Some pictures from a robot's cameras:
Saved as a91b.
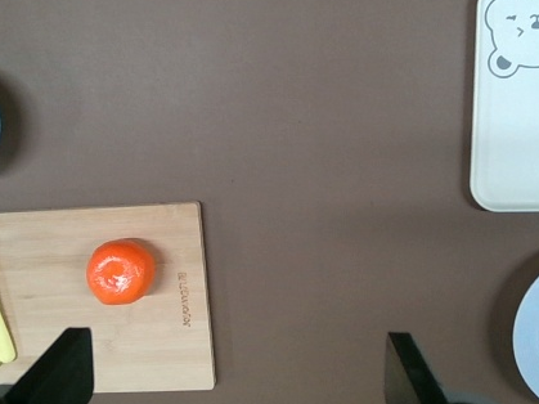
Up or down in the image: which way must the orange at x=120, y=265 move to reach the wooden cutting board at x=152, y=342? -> Down.
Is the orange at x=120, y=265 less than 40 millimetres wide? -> No.
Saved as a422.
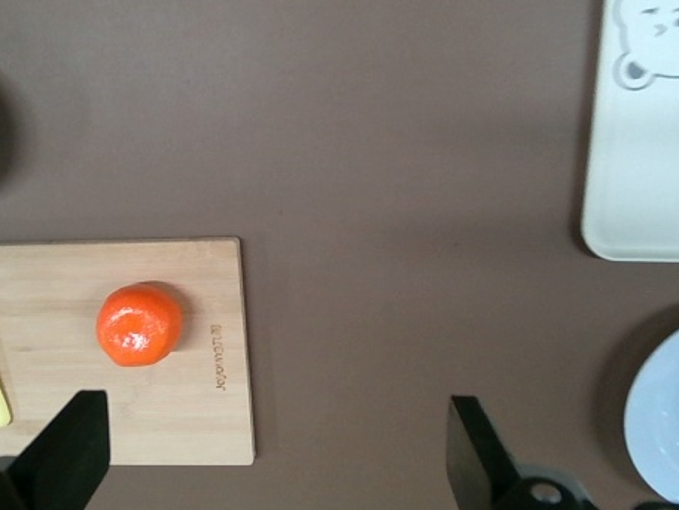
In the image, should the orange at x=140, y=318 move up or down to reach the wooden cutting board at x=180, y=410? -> Down.
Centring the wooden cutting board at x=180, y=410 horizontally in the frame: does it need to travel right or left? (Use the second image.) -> Right.
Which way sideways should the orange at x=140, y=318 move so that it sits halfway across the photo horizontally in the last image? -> Right.
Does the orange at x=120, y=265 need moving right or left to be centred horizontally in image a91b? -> Right.
